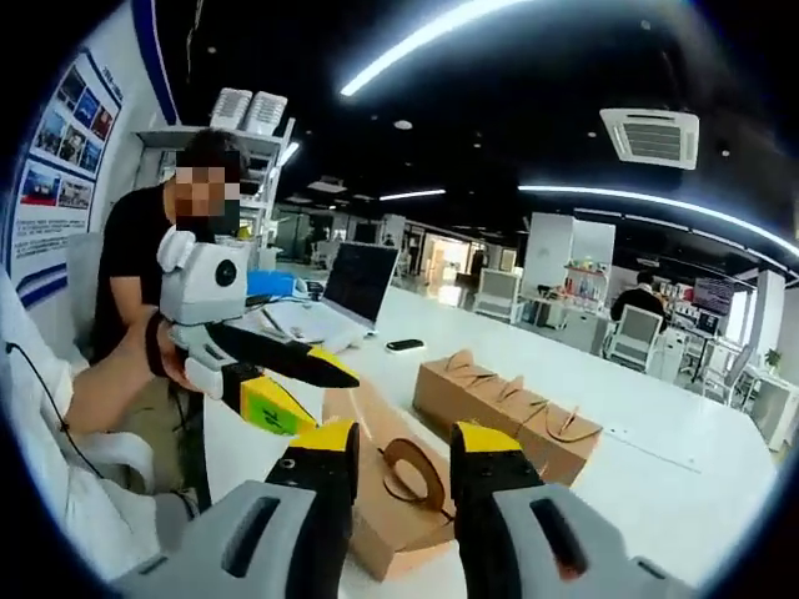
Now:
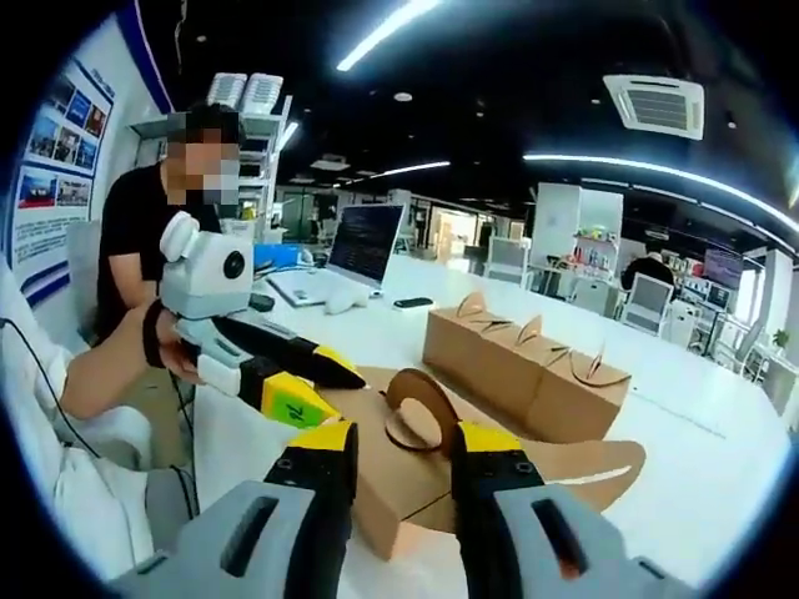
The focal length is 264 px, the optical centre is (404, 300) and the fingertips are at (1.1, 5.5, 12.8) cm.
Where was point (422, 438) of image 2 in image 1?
[413, 492]
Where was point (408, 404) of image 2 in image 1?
[402, 465]
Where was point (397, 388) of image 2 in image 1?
[393, 451]
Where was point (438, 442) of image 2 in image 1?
[425, 495]
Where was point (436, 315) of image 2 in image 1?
[426, 368]
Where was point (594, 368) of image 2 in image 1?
[568, 423]
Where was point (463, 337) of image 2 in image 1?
[450, 391]
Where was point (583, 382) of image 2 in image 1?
[555, 438]
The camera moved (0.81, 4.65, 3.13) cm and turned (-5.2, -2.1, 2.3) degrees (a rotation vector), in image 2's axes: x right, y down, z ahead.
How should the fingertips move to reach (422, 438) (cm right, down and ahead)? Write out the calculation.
Same point in image 1: (413, 492)
Lens distortion: too large to triangulate
Depth ≈ 13.9 cm
Right of the camera ≈ 1.1 cm
Down from the camera ≈ 8.1 cm
Offset = (right, down, depth) - fingertips = (1.1, 8.1, 13.9) - (1.1, 5.5, 12.8) = (0.0, 2.6, 1.1) cm
Between the fingers? no
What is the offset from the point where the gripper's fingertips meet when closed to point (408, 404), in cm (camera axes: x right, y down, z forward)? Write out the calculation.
Same point in image 1: (402, 465)
Lens distortion: too large to triangulate
Depth ≈ 16.9 cm
Right of the camera ≈ 0.3 cm
Down from the camera ≈ 7.1 cm
Offset = (right, down, depth) - fingertips = (0.3, 7.1, 16.9) - (1.1, 5.5, 12.8) = (-0.8, 1.6, 4.1) cm
Between the fingers? no
